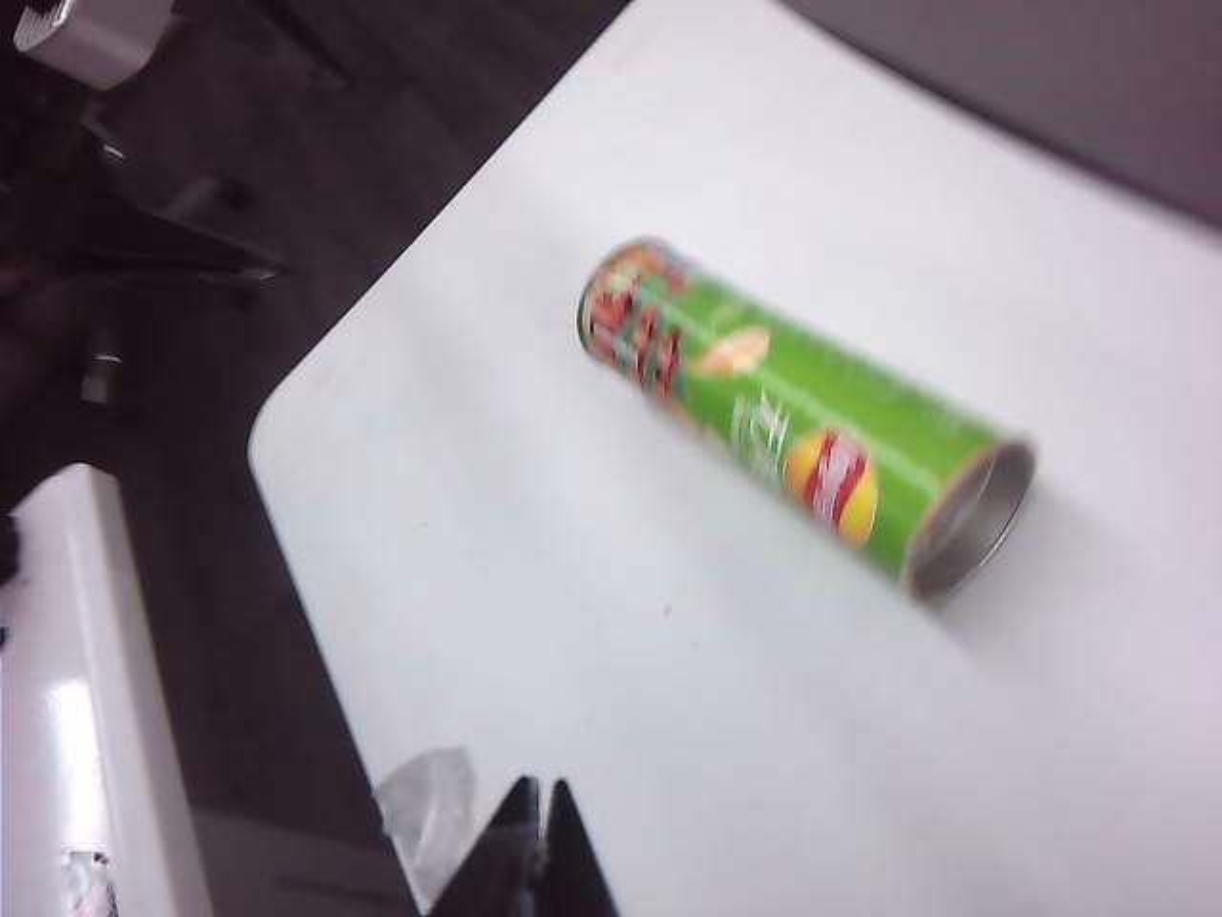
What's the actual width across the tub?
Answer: approximately 62 mm
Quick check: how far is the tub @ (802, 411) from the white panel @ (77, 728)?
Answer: approximately 426 mm
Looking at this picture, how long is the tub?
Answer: approximately 215 mm
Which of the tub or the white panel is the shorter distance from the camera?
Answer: the tub
